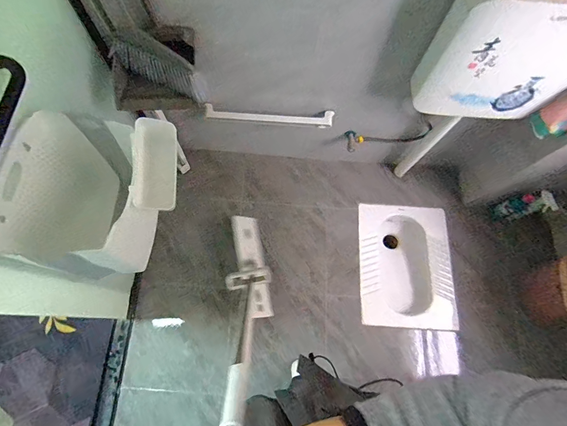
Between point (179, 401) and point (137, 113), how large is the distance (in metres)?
1.043

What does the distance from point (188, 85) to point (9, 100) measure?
0.404 meters

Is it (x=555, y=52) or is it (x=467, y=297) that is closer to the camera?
(x=555, y=52)

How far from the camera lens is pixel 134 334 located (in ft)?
4.084

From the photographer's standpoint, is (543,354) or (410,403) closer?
(410,403)

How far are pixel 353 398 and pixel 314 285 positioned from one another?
625 mm

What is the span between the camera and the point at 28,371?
1178mm

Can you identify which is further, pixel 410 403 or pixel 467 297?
pixel 467 297

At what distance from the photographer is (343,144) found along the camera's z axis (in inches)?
58.76

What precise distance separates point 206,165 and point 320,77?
67.0 cm

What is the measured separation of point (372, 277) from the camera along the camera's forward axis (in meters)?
1.419

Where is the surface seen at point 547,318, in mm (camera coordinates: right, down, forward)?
(1052, 422, 1322)

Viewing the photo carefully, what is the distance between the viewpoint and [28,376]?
117.3 cm

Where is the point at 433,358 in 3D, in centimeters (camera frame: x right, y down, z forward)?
(59.8, 58.0, 130.7)

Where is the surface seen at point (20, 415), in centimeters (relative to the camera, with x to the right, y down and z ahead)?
(-97.0, 74.5, 114.1)

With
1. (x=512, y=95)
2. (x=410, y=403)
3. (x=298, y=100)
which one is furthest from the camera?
(x=298, y=100)

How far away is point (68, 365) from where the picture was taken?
1233 mm

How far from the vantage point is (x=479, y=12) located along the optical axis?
2.342ft

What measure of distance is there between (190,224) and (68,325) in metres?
0.615

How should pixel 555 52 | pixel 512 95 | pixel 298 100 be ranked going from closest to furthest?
1. pixel 555 52
2. pixel 512 95
3. pixel 298 100

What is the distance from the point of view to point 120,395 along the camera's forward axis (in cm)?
117.9

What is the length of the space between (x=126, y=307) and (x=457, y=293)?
1.413 metres

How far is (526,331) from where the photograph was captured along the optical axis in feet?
4.504
